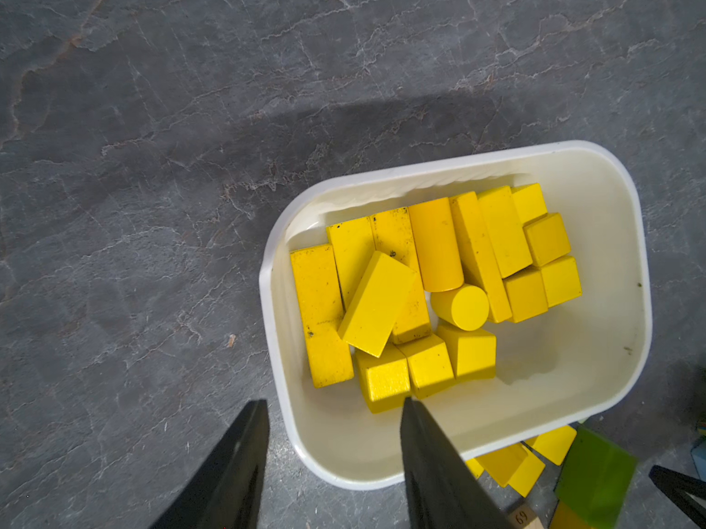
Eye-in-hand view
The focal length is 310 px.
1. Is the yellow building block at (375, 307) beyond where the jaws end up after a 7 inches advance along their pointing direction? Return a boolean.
False
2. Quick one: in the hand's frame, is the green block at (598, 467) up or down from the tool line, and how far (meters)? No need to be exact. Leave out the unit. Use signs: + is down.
+0.17
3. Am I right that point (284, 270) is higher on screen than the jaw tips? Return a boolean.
True
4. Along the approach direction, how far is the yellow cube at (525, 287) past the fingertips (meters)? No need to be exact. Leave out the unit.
0.12
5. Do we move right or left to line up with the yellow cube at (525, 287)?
right
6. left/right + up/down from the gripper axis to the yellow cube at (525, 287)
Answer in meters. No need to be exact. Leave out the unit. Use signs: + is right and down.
(+0.14, +0.04)
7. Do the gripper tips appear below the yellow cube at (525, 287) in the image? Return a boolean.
True
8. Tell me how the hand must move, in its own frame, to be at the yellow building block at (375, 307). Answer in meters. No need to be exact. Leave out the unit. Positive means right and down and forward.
(+0.03, +0.04, +0.10)
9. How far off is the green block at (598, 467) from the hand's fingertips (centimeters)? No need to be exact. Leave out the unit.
29
